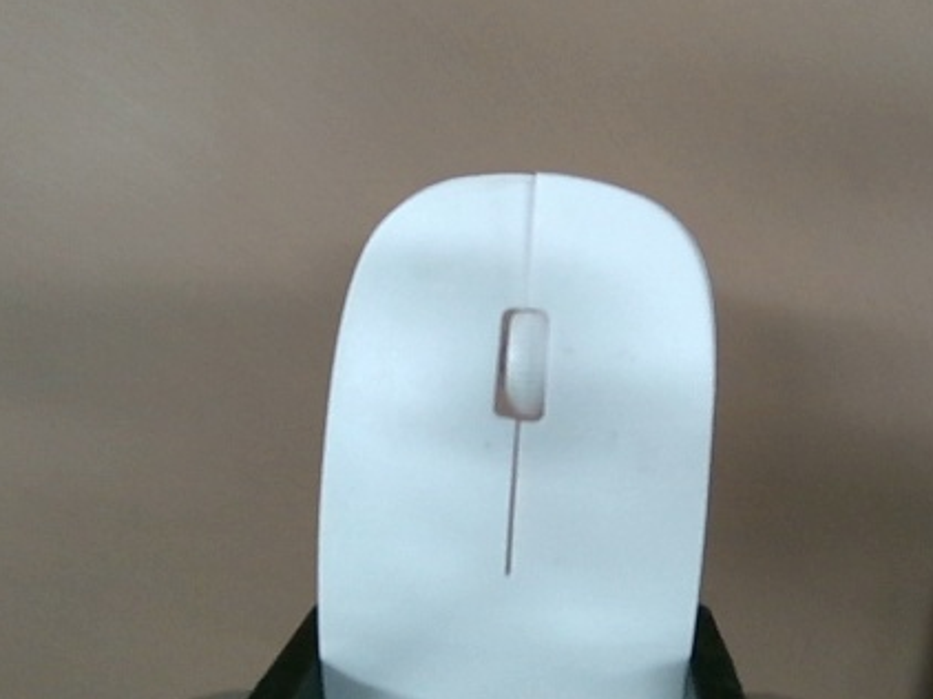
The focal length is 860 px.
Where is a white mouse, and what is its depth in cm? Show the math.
Position in the image: (520, 416)
Edge pixels: (321, 491), (704, 519)
Size in pixels = √((704 − 321)² + (519 − 491)²) = 384 px
Real size ≈ 5.6 cm
Depth = focal length × real size / size in pixels = 860 × 5.6 / 384 = 12.5 cm
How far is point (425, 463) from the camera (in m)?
0.123
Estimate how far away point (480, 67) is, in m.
0.221
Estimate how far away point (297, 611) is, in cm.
23.7
